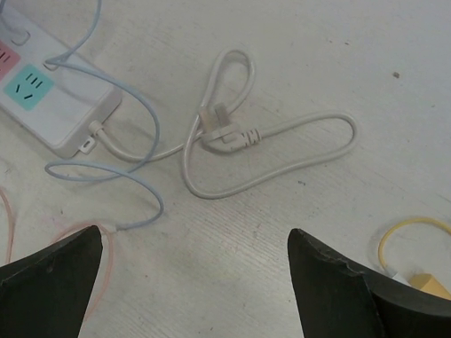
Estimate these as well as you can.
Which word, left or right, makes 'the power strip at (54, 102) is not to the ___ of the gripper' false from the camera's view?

Left

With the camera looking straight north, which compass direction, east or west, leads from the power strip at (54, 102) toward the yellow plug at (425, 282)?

East

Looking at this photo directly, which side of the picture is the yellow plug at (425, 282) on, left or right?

Right

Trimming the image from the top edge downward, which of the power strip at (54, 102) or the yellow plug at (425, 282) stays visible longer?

The yellow plug

